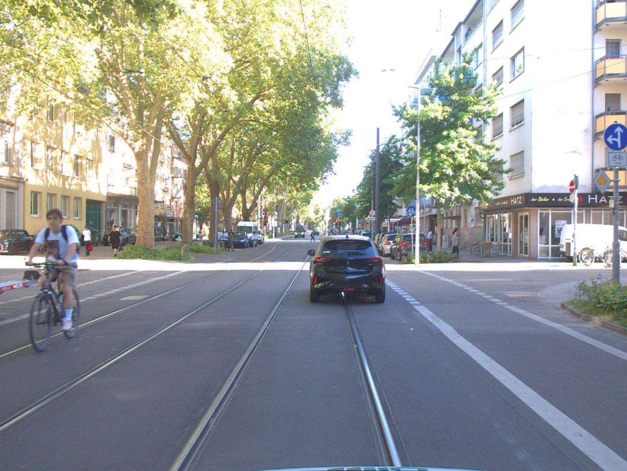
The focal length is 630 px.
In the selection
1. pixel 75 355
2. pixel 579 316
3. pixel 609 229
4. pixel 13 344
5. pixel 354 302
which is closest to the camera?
pixel 75 355

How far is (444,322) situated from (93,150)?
52.8 m

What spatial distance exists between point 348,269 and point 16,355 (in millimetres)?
6795

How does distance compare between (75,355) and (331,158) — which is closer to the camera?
(75,355)

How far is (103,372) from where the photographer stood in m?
7.08

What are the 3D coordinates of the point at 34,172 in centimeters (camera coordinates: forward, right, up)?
(4655, -2003, 433)

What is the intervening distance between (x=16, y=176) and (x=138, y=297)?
3329 centimetres

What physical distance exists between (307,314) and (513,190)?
89.9 ft

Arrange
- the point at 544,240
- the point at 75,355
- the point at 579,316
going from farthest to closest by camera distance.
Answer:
the point at 544,240
the point at 579,316
the point at 75,355

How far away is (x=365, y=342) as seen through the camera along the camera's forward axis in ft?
29.0

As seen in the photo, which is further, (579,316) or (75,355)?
(579,316)

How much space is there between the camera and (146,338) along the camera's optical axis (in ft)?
31.0

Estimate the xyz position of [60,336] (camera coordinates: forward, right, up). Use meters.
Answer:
(9.08, -3.55, -1.34)

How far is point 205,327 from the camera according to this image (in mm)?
10329

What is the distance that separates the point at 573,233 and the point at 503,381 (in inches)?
1047

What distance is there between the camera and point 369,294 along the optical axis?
44.8ft

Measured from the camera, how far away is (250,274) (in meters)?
24.0

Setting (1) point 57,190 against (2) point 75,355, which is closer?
(2) point 75,355

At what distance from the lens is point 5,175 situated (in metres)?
42.6

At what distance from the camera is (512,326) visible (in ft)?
34.9

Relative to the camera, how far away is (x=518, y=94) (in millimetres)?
35545

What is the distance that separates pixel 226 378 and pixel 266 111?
4385 centimetres

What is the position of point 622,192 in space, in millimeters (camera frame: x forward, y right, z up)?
(32558, 16285, 2138)
